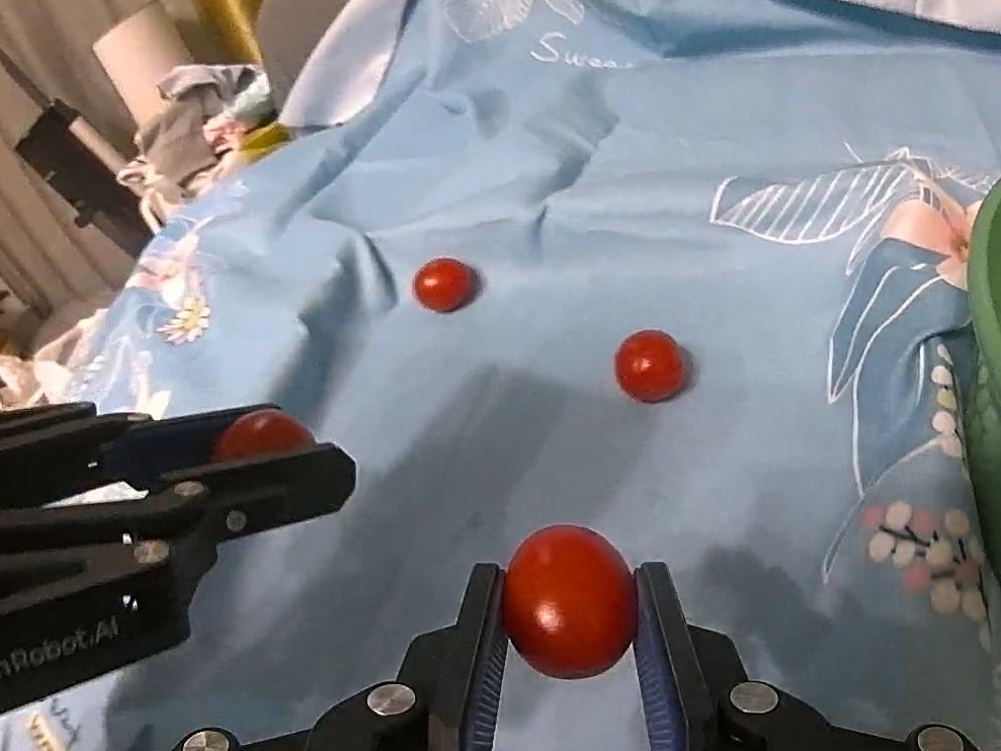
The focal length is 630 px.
- camera range to the blue cloth @ (699, 149) (cm): 33
- Euclidean the bright red tomato @ (570, 587)–the blue cloth @ (699, 149) (cm): 30
